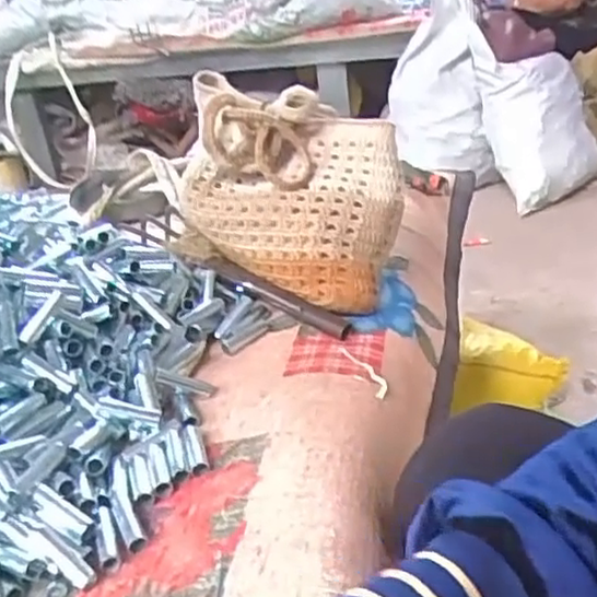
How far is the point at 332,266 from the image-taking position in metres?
0.602

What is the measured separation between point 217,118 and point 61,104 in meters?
2.254

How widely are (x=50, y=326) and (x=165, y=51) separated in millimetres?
2111

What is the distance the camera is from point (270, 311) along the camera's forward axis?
24.92 inches

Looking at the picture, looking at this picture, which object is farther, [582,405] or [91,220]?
[582,405]

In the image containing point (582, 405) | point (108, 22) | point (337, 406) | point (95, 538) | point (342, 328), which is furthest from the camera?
point (108, 22)

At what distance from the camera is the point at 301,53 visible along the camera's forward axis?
101.46 inches

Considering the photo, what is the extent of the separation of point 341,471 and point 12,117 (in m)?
2.587

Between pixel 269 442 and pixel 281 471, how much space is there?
1.26 inches

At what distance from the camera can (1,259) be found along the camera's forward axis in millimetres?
581

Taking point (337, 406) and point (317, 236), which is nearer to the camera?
point (337, 406)

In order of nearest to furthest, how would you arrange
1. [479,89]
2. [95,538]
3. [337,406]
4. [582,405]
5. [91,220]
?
[95,538], [337,406], [91,220], [582,405], [479,89]

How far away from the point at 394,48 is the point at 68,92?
1.142 m

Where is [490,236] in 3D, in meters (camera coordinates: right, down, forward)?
(0.523, -0.168, 2.034)

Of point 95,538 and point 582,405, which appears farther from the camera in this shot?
point 582,405

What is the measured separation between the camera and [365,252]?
2.002ft

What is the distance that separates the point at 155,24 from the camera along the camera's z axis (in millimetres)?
2767

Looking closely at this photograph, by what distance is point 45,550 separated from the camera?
0.415m

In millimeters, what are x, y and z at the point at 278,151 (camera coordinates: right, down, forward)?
(-17, -122, 624)

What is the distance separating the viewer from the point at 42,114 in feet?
8.874

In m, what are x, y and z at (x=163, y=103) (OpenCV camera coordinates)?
(-0.432, -0.626, 2.420)

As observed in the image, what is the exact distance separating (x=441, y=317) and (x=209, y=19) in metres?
2.024

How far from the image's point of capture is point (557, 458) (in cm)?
30.5
